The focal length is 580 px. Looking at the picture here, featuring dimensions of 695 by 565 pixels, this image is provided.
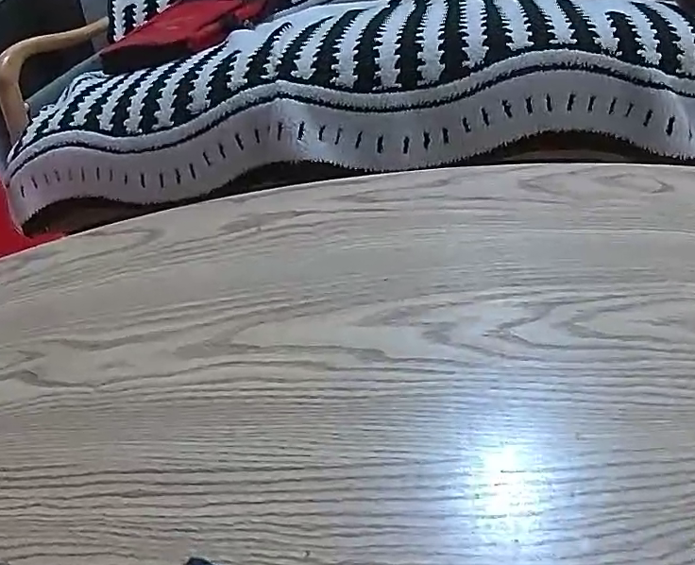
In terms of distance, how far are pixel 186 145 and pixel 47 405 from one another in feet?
2.056

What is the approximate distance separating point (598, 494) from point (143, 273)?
378 millimetres

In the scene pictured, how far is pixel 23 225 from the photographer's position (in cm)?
102.1

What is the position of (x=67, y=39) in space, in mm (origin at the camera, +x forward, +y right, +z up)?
(1139, -658, 579)

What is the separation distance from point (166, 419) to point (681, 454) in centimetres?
27.1

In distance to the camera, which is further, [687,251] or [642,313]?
[687,251]

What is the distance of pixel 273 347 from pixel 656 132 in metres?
0.675

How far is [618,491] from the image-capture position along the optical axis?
213 millimetres

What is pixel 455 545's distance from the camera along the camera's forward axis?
213 millimetres

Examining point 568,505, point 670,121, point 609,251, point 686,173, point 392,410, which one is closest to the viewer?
point 568,505

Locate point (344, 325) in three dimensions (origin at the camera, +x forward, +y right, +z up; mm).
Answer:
(342, -2, -25)

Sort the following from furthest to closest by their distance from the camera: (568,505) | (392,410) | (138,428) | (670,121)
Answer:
1. (670,121)
2. (138,428)
3. (392,410)
4. (568,505)

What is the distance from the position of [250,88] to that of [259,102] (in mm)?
30

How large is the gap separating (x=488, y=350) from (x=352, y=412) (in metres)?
0.079

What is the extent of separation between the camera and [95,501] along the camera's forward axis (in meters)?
0.278

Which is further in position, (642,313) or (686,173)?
(686,173)

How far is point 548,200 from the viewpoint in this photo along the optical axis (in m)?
0.411

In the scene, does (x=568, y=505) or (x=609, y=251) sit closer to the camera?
(x=568, y=505)

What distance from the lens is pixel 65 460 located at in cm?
30.7

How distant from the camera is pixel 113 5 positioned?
4.274ft

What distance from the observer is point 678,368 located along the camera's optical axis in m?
0.258

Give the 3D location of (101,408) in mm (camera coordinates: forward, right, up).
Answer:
(336, -157, -71)

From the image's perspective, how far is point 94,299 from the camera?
44.8 centimetres
